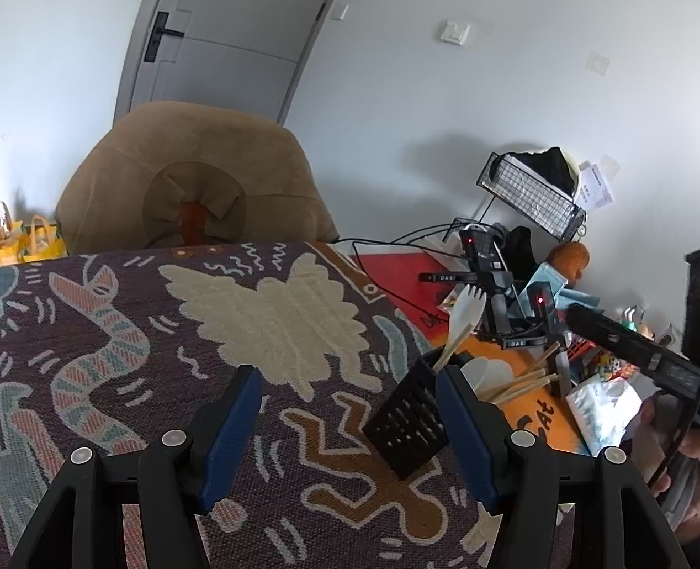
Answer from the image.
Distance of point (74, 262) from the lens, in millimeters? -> About 339 mm
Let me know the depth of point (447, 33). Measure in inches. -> About 34.0 in
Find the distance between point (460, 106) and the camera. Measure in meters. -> About 0.904 m
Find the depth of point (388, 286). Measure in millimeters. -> About 596 mm
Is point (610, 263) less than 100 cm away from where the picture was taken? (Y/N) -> Y
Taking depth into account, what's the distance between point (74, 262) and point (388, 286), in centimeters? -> About 50.2 cm
